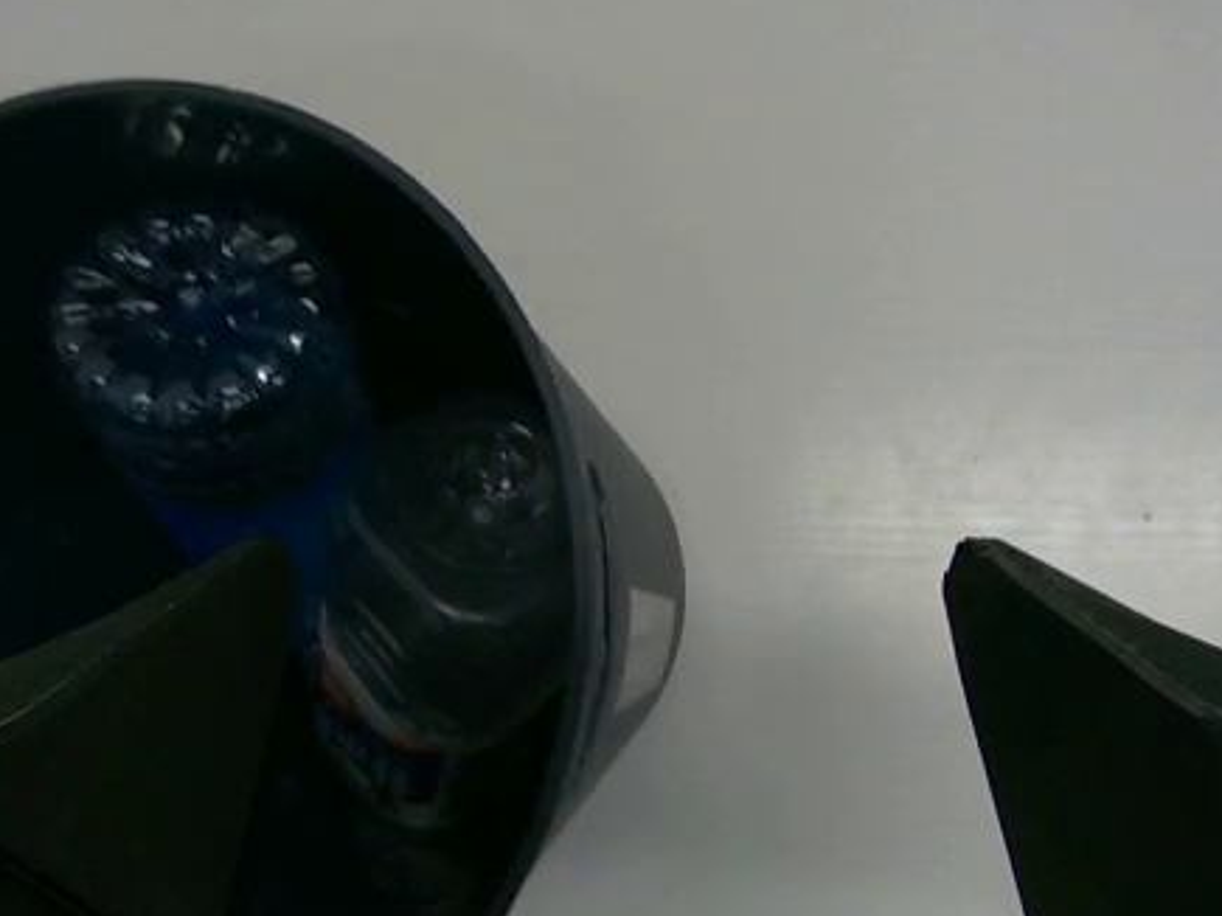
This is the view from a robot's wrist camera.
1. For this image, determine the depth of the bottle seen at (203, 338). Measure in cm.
Around 23.3 centimeters.
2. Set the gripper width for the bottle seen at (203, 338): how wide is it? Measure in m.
roughly 0.058 meters
